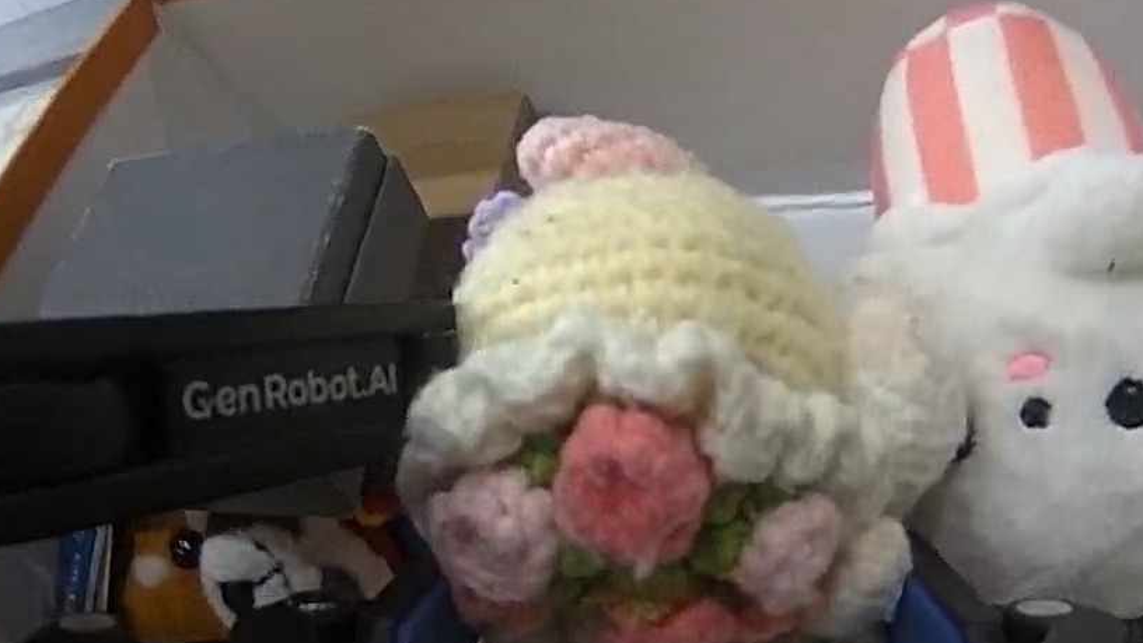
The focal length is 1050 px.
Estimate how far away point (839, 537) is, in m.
0.109
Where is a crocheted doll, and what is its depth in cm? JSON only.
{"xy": [666, 461], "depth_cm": 10.0}
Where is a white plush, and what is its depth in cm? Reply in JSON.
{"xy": [1077, 278], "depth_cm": 14.1}
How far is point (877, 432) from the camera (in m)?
0.113
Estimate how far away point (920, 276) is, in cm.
15.4
